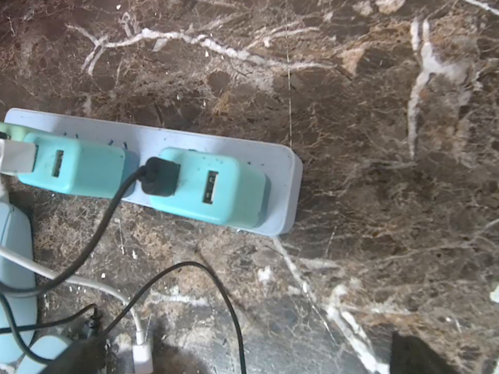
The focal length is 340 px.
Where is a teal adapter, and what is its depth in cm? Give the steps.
Pixel: (75, 169)
Edge pixels: (66, 193), (77, 139)
Apparent size = √((77 − 66)² + (193 − 139)²) = 55 px
Real size ≈ 2.5 cm
Distance = focal length × real size ÷ apparent size = 340 × 2.5 ÷ 55 = 15.5 cm
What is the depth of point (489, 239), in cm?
16.1
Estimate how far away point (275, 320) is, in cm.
19.3
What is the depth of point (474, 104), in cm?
17.2
